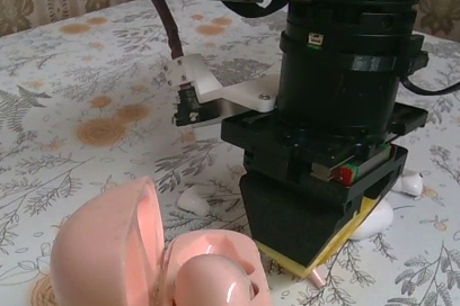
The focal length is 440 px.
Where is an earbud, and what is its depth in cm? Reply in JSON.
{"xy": [212, 287], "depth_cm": 6.9}
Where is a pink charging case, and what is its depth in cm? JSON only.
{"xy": [112, 269], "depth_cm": 6.3}
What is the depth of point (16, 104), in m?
0.421
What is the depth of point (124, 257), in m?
0.064
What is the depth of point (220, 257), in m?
0.074
